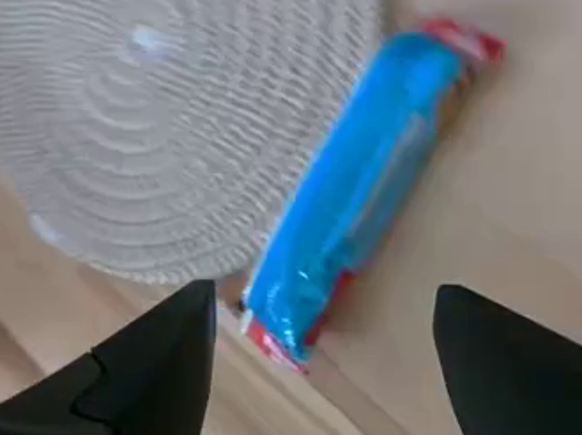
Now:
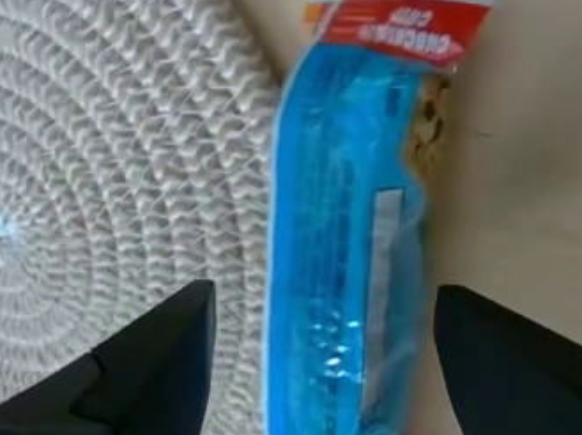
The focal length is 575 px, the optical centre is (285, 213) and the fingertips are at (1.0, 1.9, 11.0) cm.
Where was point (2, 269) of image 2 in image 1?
[126, 65]
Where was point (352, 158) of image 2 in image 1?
[412, 91]
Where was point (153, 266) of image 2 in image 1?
[240, 115]
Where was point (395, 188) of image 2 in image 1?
[426, 114]
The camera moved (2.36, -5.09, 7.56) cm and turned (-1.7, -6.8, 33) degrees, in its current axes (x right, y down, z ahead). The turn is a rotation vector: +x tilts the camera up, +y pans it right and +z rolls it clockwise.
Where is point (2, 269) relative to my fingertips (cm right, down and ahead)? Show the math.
Same point in image 1: (126, 65)
Lens distortion: small
Without the rotation = (126, 65) rotated by (1.7, 6.8, -33) degrees = (136, 142)
Disparity in x = 136 - 2 = 134 px
Pixels from centre = 136 - 285 = -149 px
Depth = (focal length · move right - pixels from centre · move ahead) / disparity = (575 · 2.36 - (-149) · 7.56) / 134 = (1357 - (-1126.44)) / 134 = 2483.44 / 134 = 18.5 cm
Right of the camera = (x - centre x) · depth / focal length = (2 - 285) · 18.5 / 575 = -9.1 cm
Down from the camera = (y - centre y) · depth / focal length = (269 - 213) · 18.5 / 575 = 1.8 cm
From the fingertips = (right, down, depth) - fingertips = (-9.1, 1.8, 18.5) - (1.0, 1.9, 11.0) = (-10.1, -0.1, 7.5) cm
Between the fingers? no
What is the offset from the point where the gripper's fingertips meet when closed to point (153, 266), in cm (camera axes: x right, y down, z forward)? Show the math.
Same point in image 1: (240, 115)
Lens distortion: small
Without the rotation = (240, 115) rotated by (1.7, 6.8, -33) degrees = (254, 120)
Disparity in y = 120 - 266 = -146 px
Pixels from centre = 120 - 213 = -93 px
Depth = (focal length · move down - pixels from centre · move ahead) / disparity = (575 · (-5.09) - (-93) · 7.56) / (-146) = (-2926.75 - (-703.08)) / (-146) = -2223.67 / (-146) = 15.2 cm
Right of the camera = (x - centre x) · depth / focal length = (153 - 285) · 15.2 / 575 = -3.5 cm
Down from the camera = (y - centre y) · depth / focal length = (266 - 213) · 15.2 / 575 = 1.4 cm
From the fingertips = (right, down, depth) - fingertips = (-3.5, 1.4, 15.2) - (1.0, 1.9, 11.0) = (-4.5, -0.5, 4.2) cm
Between the fingers? no
